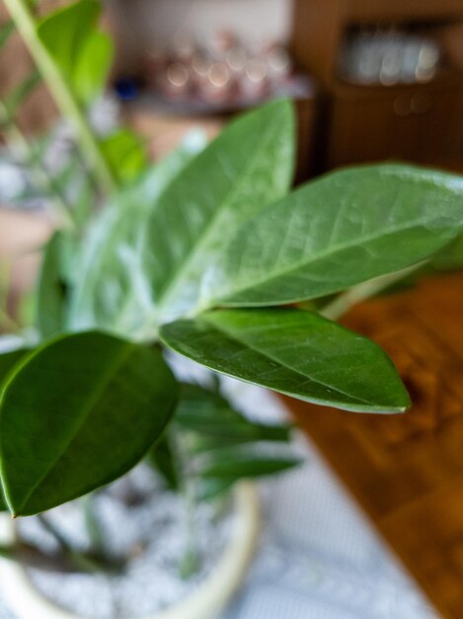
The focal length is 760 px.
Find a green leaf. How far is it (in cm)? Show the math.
Location: (293, 357)
Edges: (165, 325), (404, 389)
Size in pixels = √((404 − 165)² + (389 − 325)²) = 247 px
Real size ≈ 7.0 cm
Depth = focal length × real size ÷ size in pixels = 760 × 7.0 ÷ 247 = 21.5 cm
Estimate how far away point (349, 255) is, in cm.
23.2
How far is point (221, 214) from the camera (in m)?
0.275
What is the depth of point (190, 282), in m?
0.267
